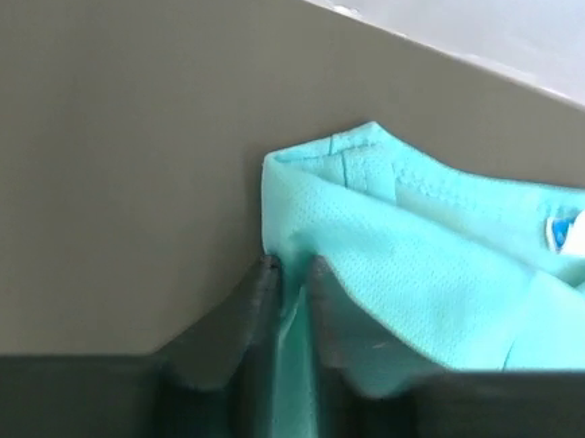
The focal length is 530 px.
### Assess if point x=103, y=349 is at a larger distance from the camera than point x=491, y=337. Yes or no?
No

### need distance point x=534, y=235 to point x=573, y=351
3.8 centimetres

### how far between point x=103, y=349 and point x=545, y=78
17.6 centimetres

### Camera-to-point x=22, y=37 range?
13.5 centimetres

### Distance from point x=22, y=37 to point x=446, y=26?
13.1 centimetres

